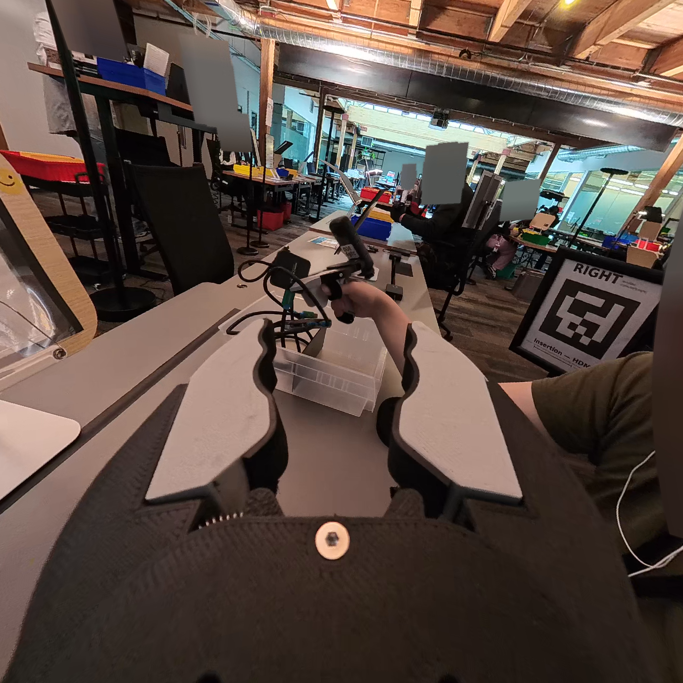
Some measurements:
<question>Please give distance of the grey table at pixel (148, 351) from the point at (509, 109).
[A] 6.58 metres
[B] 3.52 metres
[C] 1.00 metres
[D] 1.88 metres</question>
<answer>A</answer>
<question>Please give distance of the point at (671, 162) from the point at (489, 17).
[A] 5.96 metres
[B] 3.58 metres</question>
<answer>B</answer>
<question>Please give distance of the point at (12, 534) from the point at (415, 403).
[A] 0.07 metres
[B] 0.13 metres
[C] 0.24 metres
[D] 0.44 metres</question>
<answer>D</answer>
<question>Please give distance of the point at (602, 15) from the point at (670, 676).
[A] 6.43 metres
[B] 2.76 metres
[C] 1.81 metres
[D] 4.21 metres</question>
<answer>A</answer>
